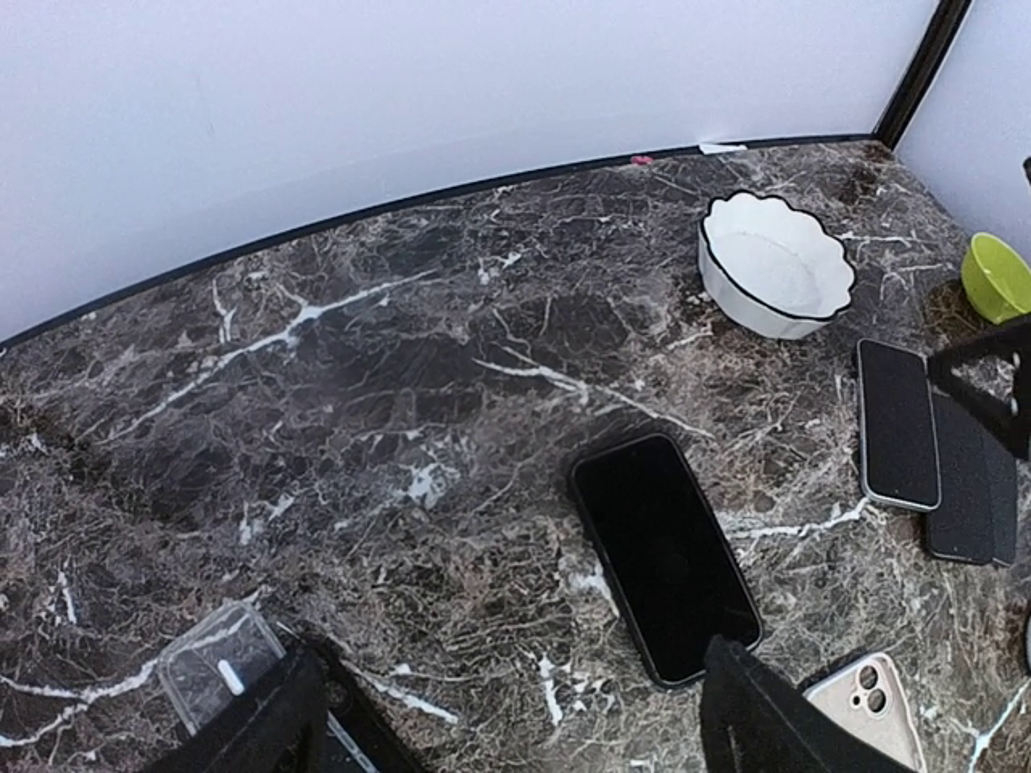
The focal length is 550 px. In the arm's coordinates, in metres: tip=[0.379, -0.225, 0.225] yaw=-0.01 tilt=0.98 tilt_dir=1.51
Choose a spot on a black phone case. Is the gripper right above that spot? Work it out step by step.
Black phone case: pixel (571, 479)
Spot straight below the gripper: (491, 693)
Offset right in the picture ≈ 0.048 m
Offset up in the picture ≈ 0.124 m
Picture right, in the arm's axes = (cos(yaw), sin(yaw)) = (cos(-0.01), sin(-0.01)) = (1.000, -0.010)
Picture up, in the arm's axes = (-sin(yaw), cos(yaw)) = (0.010, 1.000)
Move = offset right · picture right + offset up · picture up = 0.048 · (1.000, -0.010) + 0.124 · (0.010, 1.000) = (0.049, 0.124) m
Target = tip + move = (0.379, -0.225) + (0.049, 0.124) = (0.428, -0.101) m
Distance to move = √(0.049² + 0.124²) = 0.133 m
Lined up (within 0.02 m)? 0.133 ≥ 0.02, so no
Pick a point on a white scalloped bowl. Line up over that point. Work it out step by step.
White scalloped bowl: pixel (778, 274)
Spot straight below the gripper: (491, 693)
Offset right in the picture ≈ 0.243 m
Offset up in the picture ≈ 0.299 m
Picture right, in the arm's axes = (cos(yaw), sin(yaw)) = (cos(-0.01), sin(-0.01)) = (1.000, -0.010)
Picture up, in the arm's axes = (-sin(yaw), cos(yaw)) = (0.010, 1.000)
Move = offset right · picture right + offset up · picture up = 0.243 · (1.000, -0.010) + 0.299 · (0.010, 1.000) = (0.246, 0.297) m
Target = tip + move = (0.379, -0.225) + (0.246, 0.297) = (0.625, 0.072) m
Distance to move = √(0.246² + 0.297²) = 0.386 m
Lined up already (within 0.02 m)? 0.386 ≥ 0.02, so no
